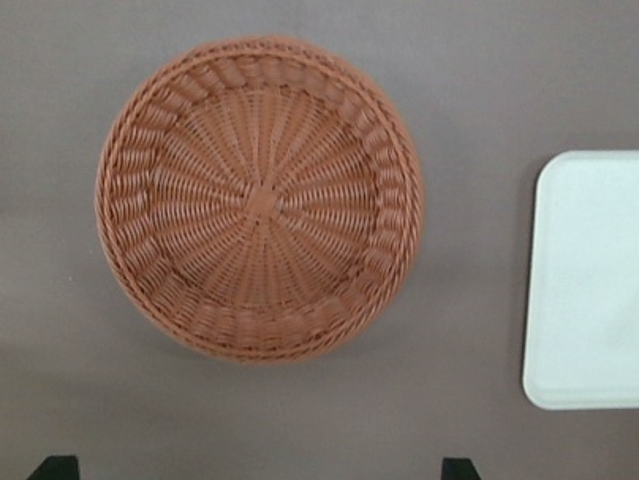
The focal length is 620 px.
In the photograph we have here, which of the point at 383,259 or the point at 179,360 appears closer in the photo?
the point at 383,259

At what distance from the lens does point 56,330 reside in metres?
0.619

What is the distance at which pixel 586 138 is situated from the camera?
0.602 meters

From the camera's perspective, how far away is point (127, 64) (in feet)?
1.894

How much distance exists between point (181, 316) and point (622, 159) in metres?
0.453

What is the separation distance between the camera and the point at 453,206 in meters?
0.609

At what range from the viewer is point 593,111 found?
23.52 inches

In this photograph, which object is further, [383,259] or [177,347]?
[177,347]

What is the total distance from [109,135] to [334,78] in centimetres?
20.1

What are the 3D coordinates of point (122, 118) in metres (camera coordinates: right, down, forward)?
(-0.170, -0.105, 0.532)

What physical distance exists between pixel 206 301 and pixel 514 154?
1.094 ft

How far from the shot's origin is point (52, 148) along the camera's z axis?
0.588 metres

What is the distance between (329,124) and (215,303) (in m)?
0.205

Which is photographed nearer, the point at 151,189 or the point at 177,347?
the point at 151,189

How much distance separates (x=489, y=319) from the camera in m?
0.630

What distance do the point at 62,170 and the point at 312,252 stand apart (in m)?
0.254

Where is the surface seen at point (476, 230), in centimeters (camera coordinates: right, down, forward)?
(15.6, -0.9, 61.4)

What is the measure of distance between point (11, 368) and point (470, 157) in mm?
513

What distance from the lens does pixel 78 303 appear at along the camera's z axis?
61.5 centimetres

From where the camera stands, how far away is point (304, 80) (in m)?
0.555

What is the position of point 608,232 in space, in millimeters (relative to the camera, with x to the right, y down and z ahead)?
(288, -7, 616)
